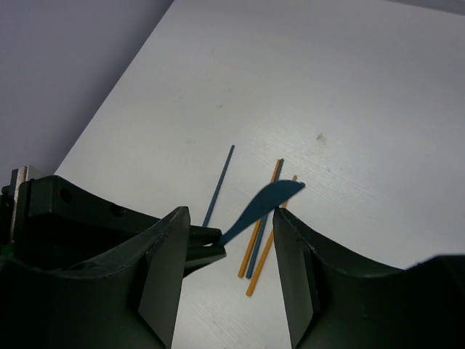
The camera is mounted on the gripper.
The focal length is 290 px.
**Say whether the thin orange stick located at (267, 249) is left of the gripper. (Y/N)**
N

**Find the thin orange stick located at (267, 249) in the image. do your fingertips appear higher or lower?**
Higher

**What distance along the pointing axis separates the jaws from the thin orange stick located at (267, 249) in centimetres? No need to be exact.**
Roughly 11 centimetres

